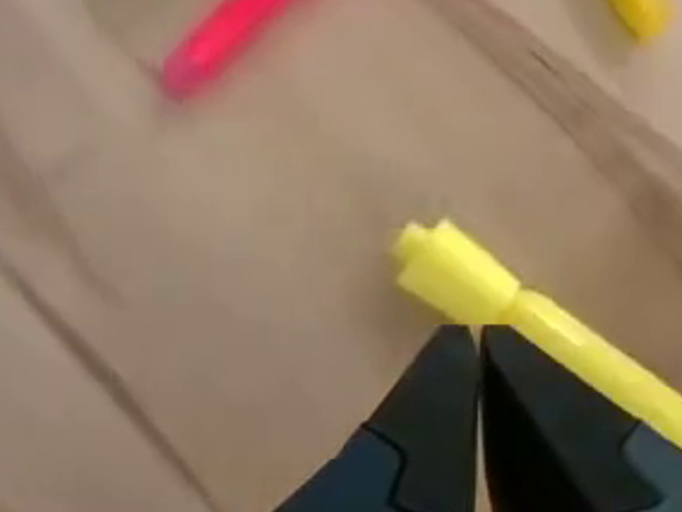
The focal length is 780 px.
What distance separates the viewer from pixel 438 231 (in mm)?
171

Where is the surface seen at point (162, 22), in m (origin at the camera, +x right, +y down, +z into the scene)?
(-0.044, -0.058, 0.196)

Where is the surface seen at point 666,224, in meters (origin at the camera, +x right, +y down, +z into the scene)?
(0.081, -0.008, 0.186)

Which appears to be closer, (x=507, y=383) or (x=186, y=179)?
(x=507, y=383)

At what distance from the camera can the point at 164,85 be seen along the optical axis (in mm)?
192

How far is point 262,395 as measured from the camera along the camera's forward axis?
7.06 inches

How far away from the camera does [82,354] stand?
18.1 centimetres

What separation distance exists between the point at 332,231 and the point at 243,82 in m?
0.043

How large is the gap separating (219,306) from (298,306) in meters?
0.018

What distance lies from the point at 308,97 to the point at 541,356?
11.6 centimetres

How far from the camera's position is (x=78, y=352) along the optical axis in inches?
7.14

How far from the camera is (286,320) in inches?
7.18

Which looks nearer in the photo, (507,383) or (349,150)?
(507,383)

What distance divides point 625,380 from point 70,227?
0.130m

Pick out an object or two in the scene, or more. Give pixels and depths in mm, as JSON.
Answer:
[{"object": "yellow marker", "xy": [613, 371], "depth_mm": 165}]

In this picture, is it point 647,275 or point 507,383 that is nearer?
point 507,383

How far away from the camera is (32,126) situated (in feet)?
0.626

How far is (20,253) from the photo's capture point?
185 mm
